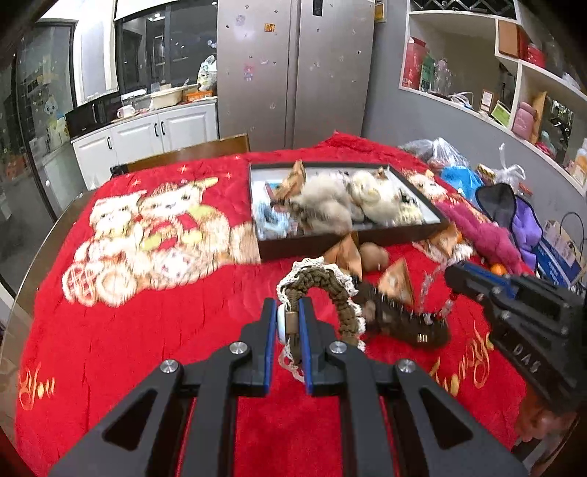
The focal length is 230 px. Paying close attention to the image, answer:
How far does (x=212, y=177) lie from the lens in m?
0.44

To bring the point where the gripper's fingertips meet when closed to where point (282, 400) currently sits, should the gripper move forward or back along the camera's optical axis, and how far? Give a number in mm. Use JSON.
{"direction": "forward", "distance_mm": 29}

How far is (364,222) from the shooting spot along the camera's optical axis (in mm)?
325

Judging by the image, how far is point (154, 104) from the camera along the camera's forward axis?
1235 mm

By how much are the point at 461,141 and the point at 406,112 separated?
0.39m

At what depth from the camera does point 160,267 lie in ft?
0.84

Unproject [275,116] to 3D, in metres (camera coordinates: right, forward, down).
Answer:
(-0.069, 1.128, -0.731)

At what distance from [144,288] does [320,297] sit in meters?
0.21

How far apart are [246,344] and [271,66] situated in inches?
50.80

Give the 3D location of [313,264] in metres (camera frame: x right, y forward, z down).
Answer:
(0.015, 0.132, 0.011)

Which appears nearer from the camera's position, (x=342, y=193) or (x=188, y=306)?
(x=188, y=306)

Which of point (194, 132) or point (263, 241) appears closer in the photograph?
point (263, 241)

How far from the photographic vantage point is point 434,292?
0.24 meters

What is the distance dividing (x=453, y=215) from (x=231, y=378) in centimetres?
42.6

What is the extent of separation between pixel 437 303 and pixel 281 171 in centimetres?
34.4

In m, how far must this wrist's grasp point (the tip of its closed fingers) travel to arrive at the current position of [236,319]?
0.11

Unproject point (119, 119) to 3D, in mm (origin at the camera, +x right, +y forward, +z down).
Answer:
(-1307, 1177, -984)

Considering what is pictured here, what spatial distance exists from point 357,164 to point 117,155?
5.902ft

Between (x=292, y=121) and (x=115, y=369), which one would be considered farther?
(x=292, y=121)

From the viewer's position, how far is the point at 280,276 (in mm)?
261

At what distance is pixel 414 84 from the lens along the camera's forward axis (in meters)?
0.80

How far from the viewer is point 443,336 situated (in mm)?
173

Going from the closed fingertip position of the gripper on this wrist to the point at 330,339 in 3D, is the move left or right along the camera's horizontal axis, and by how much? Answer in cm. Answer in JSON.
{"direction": "right", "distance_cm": 1.7}

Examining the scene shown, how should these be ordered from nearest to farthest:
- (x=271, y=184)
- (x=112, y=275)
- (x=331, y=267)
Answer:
(x=331, y=267) < (x=112, y=275) < (x=271, y=184)

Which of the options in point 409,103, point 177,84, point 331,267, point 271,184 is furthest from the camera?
point 177,84

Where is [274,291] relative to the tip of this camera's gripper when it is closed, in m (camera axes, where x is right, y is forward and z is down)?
(-0.015, 0.114, 0.016)

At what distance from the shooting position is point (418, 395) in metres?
0.05
